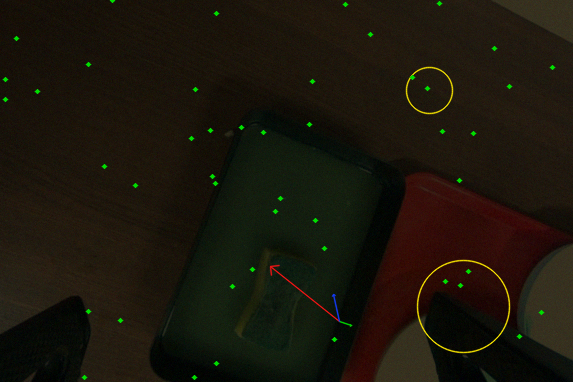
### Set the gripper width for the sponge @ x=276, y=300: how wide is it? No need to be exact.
roughly 5cm

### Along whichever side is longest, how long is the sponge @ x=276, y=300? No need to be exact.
roughly 10cm

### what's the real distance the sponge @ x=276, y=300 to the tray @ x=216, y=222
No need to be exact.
roughly 10cm

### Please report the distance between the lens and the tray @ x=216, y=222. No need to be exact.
roughly 36cm

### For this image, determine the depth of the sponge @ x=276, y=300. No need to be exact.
roughly 34cm

